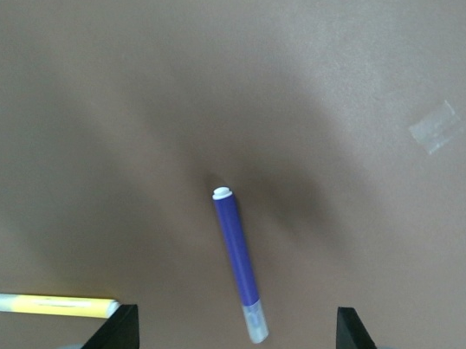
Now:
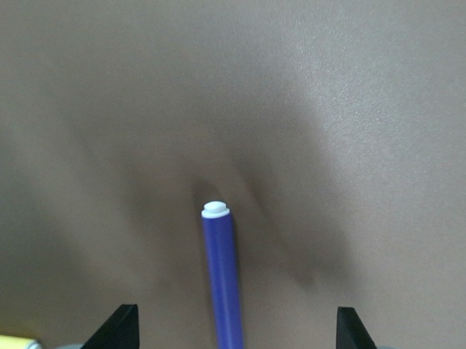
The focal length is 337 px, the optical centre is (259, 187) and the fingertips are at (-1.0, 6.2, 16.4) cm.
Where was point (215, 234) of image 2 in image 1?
[223, 211]
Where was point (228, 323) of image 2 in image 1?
[242, 271]
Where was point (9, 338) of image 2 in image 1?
[97, 299]
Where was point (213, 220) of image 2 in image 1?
[221, 200]
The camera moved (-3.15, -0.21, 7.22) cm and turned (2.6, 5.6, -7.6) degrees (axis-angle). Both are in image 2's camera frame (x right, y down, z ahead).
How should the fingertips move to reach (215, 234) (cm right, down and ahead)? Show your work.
Match in image 1: (223, 211)
Lens distortion: small
Corrected for the turn = (223, 211) rotated by (-2.6, -5.6, 7.6) degrees = (185, 220)
Disparity in x = 185 - 215 = -30 px
Pixels from centre = 185 - 259 = -74 px
Depth = (focal length * move right - pixels from centre * move ahead) / disparity = (337 * (-3.15) - (-74) * 7.22) / (-30) = (-1061.55 - (-534.28)) / (-30) = -527.27 / (-30) = 17.6 cm
Right of the camera = (x - centre x) * depth / focal length = (215 - 259) * 17.6 / 337 = -2.3 cm
Down from the camera = (y - centre y) * depth / focal length = (234 - 187) * 17.6 / 337 = 2.5 cm
From the fingertips = (right, down, depth) - fingertips = (-2.3, 2.5, 17.6) - (-1.0, 6.2, 16.4) = (-1.3, -3.7, 1.2) cm
Between the fingers? no
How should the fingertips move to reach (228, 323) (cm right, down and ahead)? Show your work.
Match in image 1: (242, 271)
Lens distortion: small
Corrected for the turn = (242, 271) rotated by (-2.6, -5.6, 7.6) degrees = (196, 283)
Disparity in y = 283 - 323 = -40 px
Pixels from centre = 283 - 187 = 96 px
Depth = (focal length * move down - pixels from centre * move ahead) / disparity = (337 * (-0.21) - 96 * 7.22) / (-40) = (-70.77 - 693.12) / (-40) = -763.89 / (-40) = 19.1 cm
Right of the camera = (x - centre x) * depth / focal length = (228 - 259) * 19.1 / 337 = -1.8 cm
Down from the camera = (y - centre y) * depth / focal length = (323 - 187) * 19.1 / 337 = 7.7 cm
From the fingertips = (right, down, depth) - fingertips = (-1.8, 7.7, 19.1) - (-1.0, 6.2, 16.4) = (-0.8, 1.5, 2.7) cm
Between the fingers? no
